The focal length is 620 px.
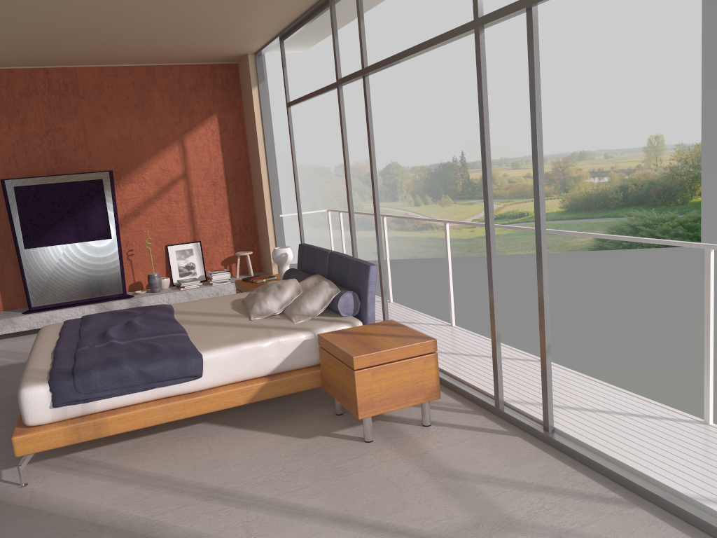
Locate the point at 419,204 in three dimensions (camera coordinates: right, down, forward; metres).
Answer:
(2.44, -2.55, 24.75)

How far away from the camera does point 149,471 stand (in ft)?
12.0

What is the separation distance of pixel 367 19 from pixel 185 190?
1803 centimetres

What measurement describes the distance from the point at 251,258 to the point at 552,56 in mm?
17718

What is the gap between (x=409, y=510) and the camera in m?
3.00

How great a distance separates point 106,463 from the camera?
3807 mm

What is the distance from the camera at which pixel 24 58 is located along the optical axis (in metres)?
6.97

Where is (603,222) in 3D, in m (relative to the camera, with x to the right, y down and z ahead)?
(9.06, -1.72, 22.93)

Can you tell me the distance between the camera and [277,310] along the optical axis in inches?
189

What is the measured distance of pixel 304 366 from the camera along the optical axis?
14.1 ft

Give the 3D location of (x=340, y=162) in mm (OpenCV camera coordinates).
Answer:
(-729, -4329, 25342)

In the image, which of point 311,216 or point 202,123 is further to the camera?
point 311,216

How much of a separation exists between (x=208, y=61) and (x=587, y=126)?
17774 millimetres

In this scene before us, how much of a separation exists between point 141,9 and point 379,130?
19.7 metres

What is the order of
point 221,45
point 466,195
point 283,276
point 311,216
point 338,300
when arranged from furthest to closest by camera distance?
point 311,216
point 466,195
point 221,45
point 283,276
point 338,300

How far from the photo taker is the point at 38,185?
7288 millimetres

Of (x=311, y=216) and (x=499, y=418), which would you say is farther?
(x=311, y=216)

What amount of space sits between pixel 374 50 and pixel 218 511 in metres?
23.1

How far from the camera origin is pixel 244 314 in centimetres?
495

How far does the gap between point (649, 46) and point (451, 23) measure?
22.8 feet

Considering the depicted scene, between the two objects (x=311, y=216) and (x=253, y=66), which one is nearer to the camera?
(x=253, y=66)

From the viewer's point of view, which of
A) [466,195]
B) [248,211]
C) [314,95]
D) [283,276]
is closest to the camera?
[283,276]

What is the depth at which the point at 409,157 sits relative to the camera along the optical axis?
24.5m
